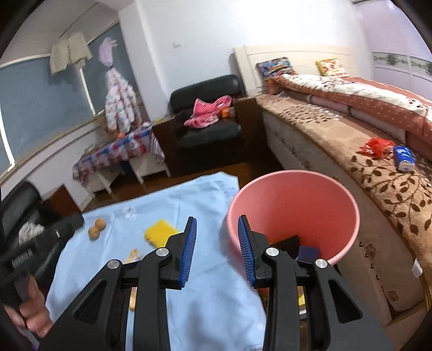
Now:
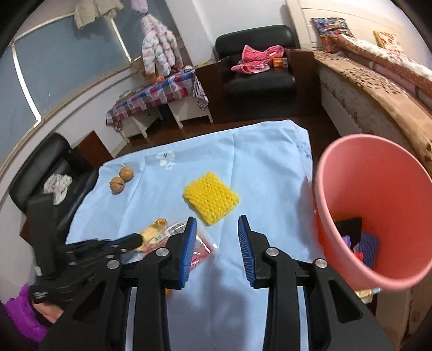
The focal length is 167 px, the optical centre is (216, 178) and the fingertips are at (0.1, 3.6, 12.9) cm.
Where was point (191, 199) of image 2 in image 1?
[150, 239]
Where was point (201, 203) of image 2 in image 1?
[158, 241]
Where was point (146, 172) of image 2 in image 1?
[116, 222]
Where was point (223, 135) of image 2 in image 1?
[171, 191]
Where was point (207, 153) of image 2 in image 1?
[160, 205]
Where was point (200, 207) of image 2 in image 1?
[158, 243]
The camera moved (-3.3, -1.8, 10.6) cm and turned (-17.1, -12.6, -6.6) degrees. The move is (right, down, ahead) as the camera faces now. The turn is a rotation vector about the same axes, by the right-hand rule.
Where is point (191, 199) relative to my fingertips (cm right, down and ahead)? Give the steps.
Match in image 1: (150, 239)
Lens distortion: too large to triangulate
Estimated depth ≈ 23.7 cm
Right of the camera ≈ -3.7 cm
Down from the camera ≈ 3.1 cm
From the fingertips = (right, down, depth) - fingertips = (-3.7, 3.1, 23.7) - (0.1, 3.6, 12.9) = (-3.8, -0.5, 10.8) cm
If I closed now, would that point be between the fingertips? no
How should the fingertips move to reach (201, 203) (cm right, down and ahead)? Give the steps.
Match in image 1: (158, 241)
Lens distortion: too large to triangulate
Estimated depth ≈ 22.5 cm
Right of the camera ≈ -2.2 cm
Down from the camera ≈ 3.4 cm
From the fingertips = (right, down, depth) - fingertips = (-2.2, 3.4, 22.5) - (0.1, 3.6, 12.9) = (-2.3, -0.2, 9.6) cm
If I closed now, would that point be between the fingertips? no
